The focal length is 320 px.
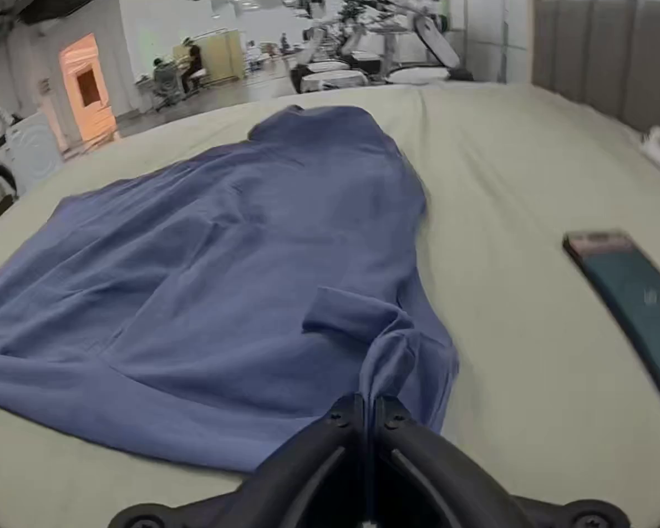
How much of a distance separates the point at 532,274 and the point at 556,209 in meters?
0.112

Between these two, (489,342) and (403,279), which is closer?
(489,342)

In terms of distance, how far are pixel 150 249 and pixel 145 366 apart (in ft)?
0.423

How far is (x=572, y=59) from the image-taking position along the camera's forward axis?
0.605 metres

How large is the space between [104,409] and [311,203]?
8.67 inches

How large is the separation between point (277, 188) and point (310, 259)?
4.75 inches

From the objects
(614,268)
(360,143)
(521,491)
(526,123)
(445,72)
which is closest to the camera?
(521,491)

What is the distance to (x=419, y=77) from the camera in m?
2.101

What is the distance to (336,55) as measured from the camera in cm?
416.8

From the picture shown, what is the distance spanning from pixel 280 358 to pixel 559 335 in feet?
0.525

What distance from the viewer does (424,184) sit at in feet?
1.019

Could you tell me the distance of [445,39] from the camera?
200.4 cm

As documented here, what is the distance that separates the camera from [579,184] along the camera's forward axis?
0.927ft

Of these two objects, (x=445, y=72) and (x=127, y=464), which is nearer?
(x=127, y=464)

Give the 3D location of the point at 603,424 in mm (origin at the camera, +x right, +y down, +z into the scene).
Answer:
(134, 82, 103)

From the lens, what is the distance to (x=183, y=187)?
1.140 ft

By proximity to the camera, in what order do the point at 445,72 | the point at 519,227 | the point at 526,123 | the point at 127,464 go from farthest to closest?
the point at 445,72
the point at 526,123
the point at 519,227
the point at 127,464

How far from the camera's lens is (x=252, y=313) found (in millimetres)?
182

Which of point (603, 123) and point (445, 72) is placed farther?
point (445, 72)

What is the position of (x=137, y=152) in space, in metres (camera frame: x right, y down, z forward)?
(-0.498, -0.280, 0.686)

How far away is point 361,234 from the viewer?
24.3 cm

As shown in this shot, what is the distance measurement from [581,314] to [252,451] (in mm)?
205

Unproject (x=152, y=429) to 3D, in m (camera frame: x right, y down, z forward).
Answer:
(-0.091, 0.081, 0.130)
